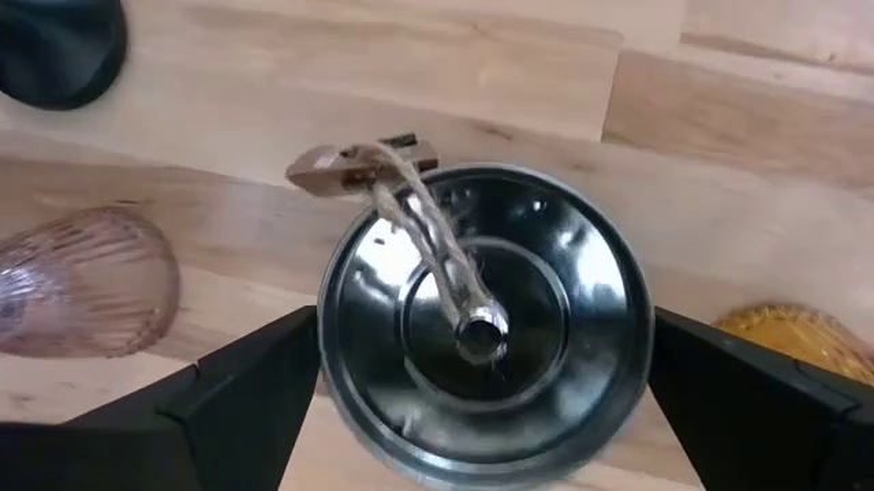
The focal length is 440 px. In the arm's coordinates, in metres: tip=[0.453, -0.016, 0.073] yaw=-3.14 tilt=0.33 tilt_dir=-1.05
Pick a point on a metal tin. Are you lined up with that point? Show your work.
Metal tin: pixel (478, 427)
Going straight down, the gripper lands at: (494, 323)
Error right in the image ≈ -0.002 m
Error up in the image ≈ -0.020 m
Image right, in the arm's axes = (cos(yaw), sin(yaw)) = (cos(-3.14), sin(-3.14)) = (-1.000, -0.002)
Image up, in the arm's axes = (-sin(yaw), cos(yaw)) = (0.002, -1.000)
Move = error right × image right + error up × image up = -0.002 × (-1.000, -0.002) + (-0.020) × (0.002, -1.000) = (0.002, 0.020) m
Target = tip + move = (0.453, -0.016) + (0.002, 0.020) = (0.455, 0.004) m
Length of the move = √(0.002² + 0.020²) = 0.02010 m
Lined up (within 0.02 m)? 0.02010 ≥ 0.02, so no
